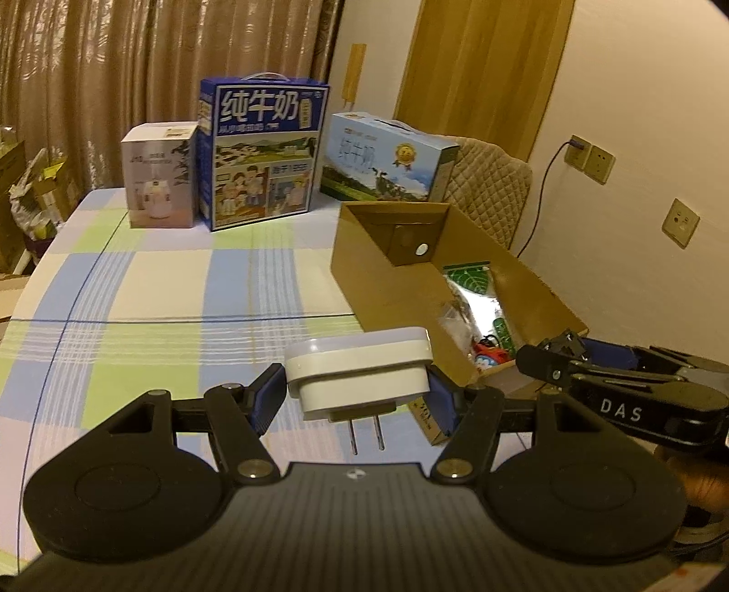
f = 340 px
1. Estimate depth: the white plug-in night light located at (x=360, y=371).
121 millimeters
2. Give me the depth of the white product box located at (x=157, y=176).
503 millimeters
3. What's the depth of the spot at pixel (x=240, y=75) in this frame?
1238 millimeters
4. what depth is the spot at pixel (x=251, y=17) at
1065 millimeters
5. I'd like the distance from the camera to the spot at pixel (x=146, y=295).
437 millimeters
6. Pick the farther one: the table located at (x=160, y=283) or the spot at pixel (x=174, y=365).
the table located at (x=160, y=283)
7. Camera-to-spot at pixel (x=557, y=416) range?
81 millimeters
